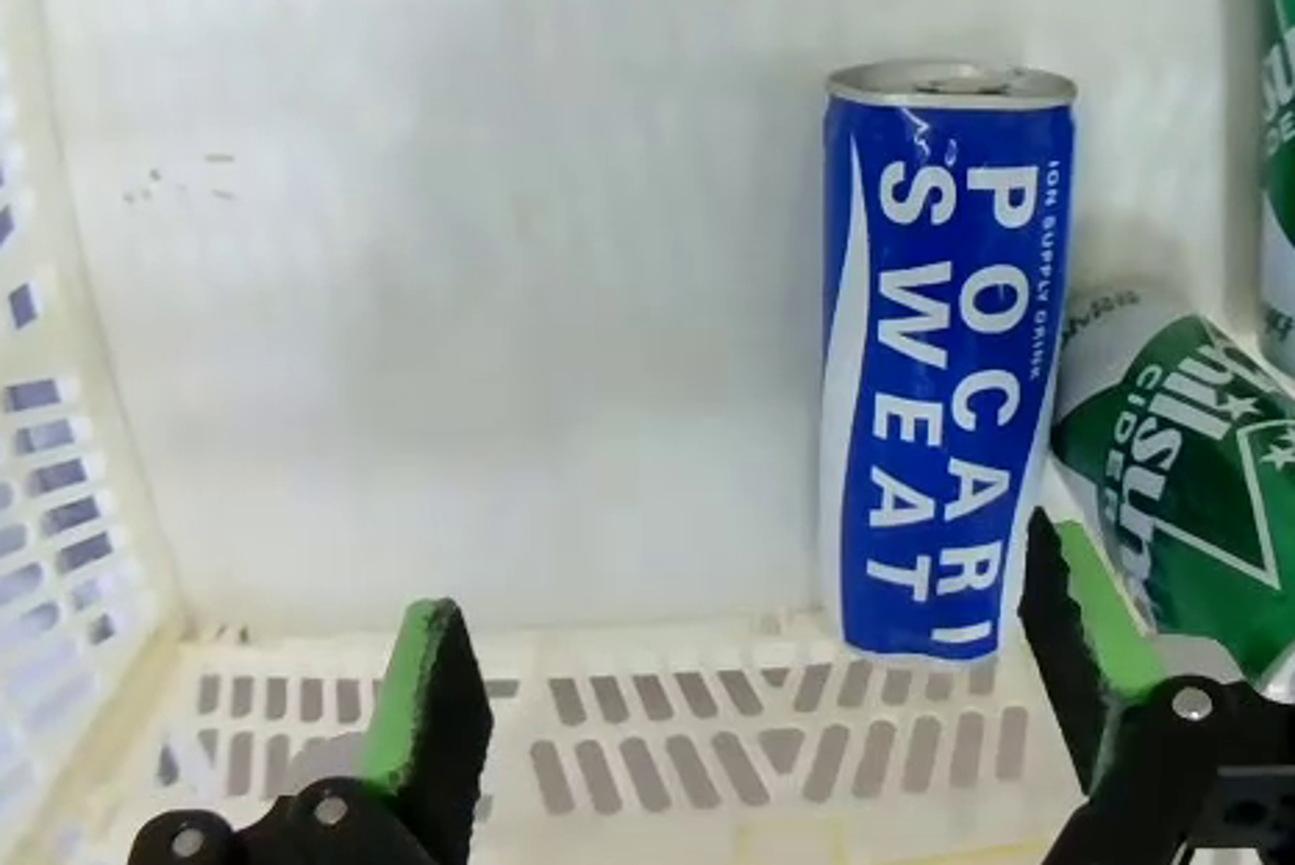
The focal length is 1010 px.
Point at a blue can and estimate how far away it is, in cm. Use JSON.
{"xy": [949, 362], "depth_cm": 19.2}
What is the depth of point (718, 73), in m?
0.223
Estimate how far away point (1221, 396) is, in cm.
17.5
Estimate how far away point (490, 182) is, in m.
0.233
